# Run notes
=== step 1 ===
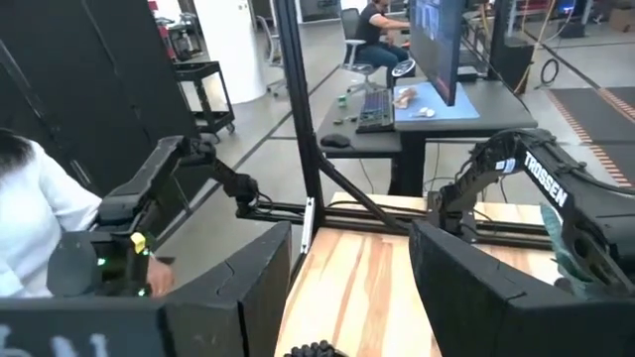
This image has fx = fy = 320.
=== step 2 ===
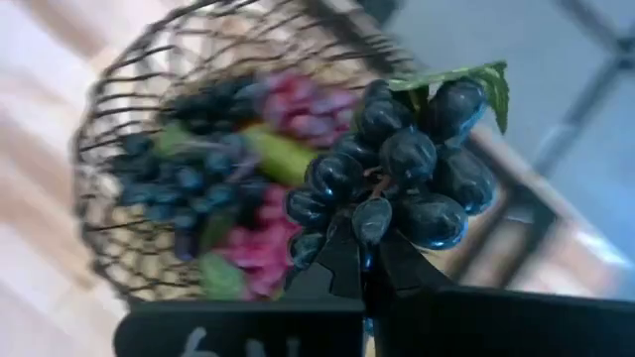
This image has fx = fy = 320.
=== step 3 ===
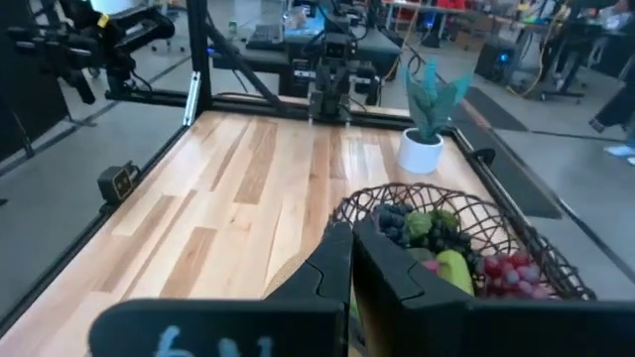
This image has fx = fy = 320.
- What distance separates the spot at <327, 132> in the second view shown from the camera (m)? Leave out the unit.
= 0.29
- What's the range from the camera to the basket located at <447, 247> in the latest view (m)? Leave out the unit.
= 0.44
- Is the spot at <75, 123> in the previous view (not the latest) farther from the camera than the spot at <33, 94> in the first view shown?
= No.
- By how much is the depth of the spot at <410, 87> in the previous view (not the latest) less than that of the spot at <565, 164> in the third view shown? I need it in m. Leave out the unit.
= 2.80
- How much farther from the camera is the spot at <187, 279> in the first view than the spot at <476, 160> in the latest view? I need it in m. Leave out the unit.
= 1.20
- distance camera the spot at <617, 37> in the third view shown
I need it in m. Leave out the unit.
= 4.48
